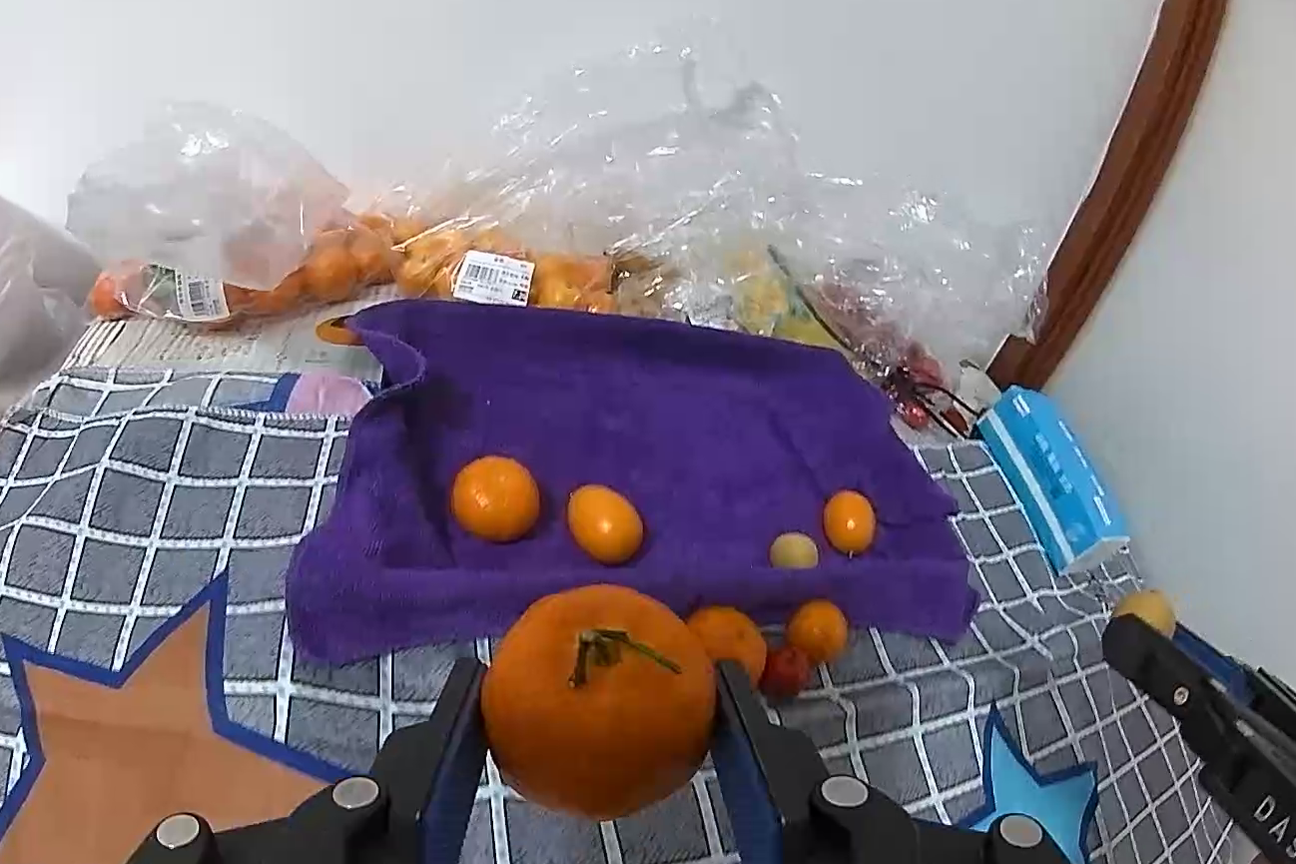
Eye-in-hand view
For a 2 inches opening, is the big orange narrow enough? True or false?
True.
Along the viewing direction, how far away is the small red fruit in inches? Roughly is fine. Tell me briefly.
11 inches.
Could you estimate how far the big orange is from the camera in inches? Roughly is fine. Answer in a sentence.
Its depth is about 4 inches.
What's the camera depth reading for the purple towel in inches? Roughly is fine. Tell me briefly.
15 inches.
